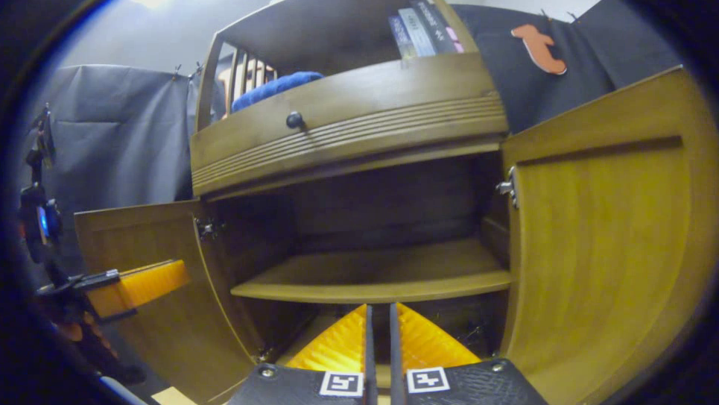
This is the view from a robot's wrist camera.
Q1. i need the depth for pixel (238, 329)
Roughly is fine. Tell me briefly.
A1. About 0.41 m from the camera.

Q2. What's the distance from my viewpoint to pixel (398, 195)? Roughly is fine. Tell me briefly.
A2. I'd estimate 0.58 m.

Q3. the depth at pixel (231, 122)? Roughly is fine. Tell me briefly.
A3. I'd say 0.37 m.

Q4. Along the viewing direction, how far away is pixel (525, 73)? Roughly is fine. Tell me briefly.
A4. Depth: 0.56 m.

